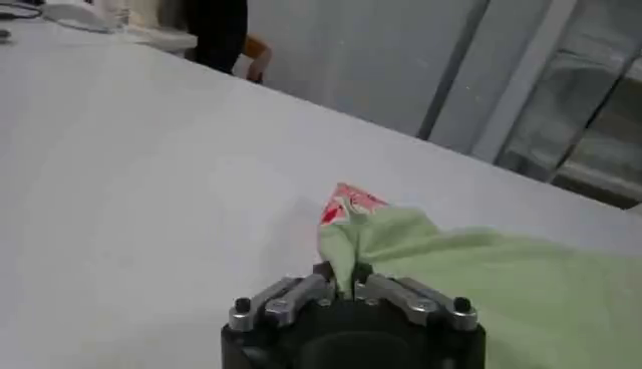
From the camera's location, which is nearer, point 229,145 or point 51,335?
point 51,335

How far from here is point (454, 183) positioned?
1.526ft

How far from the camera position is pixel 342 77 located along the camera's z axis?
181.0cm

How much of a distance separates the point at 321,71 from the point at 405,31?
1.567 feet

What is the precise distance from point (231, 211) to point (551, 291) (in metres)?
0.271

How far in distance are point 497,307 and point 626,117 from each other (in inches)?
69.77

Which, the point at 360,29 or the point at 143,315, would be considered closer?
the point at 143,315

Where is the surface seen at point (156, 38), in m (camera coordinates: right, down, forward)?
(-0.354, -0.322, 0.704)

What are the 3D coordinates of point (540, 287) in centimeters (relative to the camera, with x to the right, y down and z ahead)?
(18.2, 8.2, 27.4)

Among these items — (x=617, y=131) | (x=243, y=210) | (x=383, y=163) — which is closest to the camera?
(x=243, y=210)

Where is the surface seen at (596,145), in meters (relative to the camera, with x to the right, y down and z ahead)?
(1.270, -0.199, 1.520)

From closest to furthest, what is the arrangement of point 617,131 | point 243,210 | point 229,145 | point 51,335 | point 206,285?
1. point 51,335
2. point 206,285
3. point 243,210
4. point 229,145
5. point 617,131

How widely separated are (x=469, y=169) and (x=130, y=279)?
51.4cm

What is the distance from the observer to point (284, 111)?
515 mm

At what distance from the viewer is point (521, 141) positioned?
4.633 feet

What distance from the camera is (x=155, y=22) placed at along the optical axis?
79.8cm

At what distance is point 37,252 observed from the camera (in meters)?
0.173

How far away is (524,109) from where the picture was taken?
1476 mm

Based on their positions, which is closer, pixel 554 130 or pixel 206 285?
pixel 206 285

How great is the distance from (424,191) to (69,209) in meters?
0.351

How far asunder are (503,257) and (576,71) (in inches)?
50.99

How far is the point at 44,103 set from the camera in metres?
0.312

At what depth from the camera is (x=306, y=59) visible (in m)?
1.792
